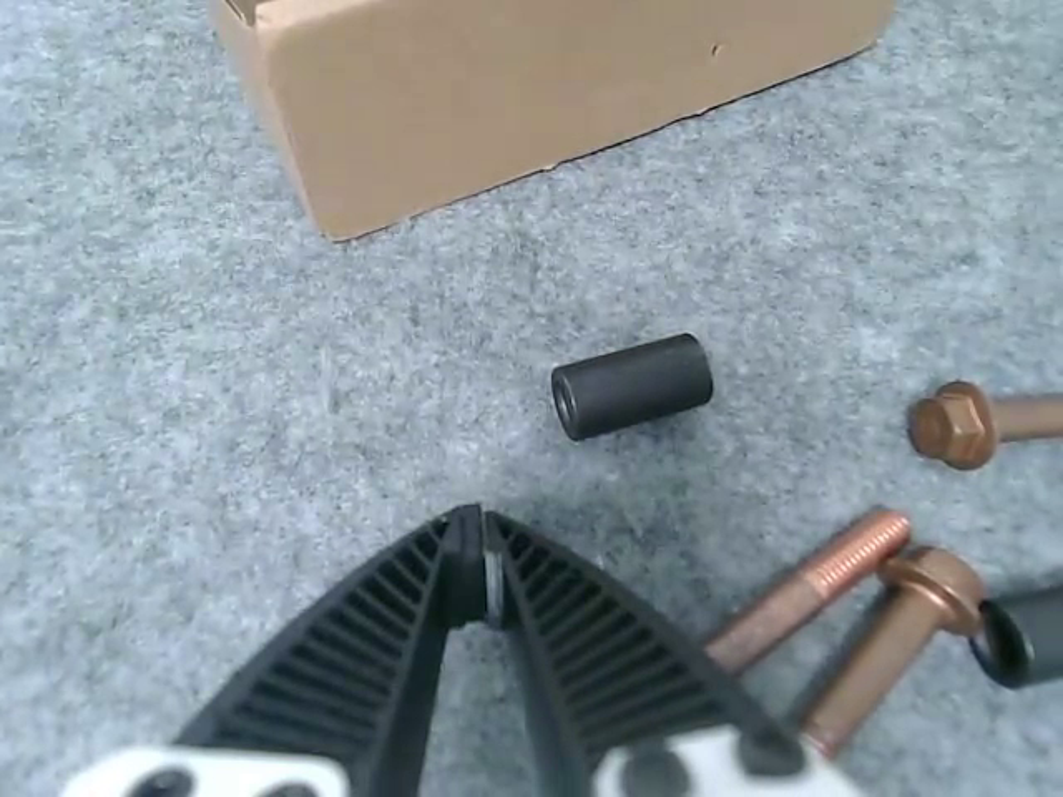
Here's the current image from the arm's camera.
Question: Please tell me the depth of the box as seen from the camera. (Unit: inches) Return JSON.
Answer: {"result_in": 7.4}

Question: Can you estimate how wide the loose sleeve actually is in inches? Return JSON.
Answer: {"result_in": 0.7}

Question: The loose sleeve length in inches? Return JSON.
Answer: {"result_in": 1.4}

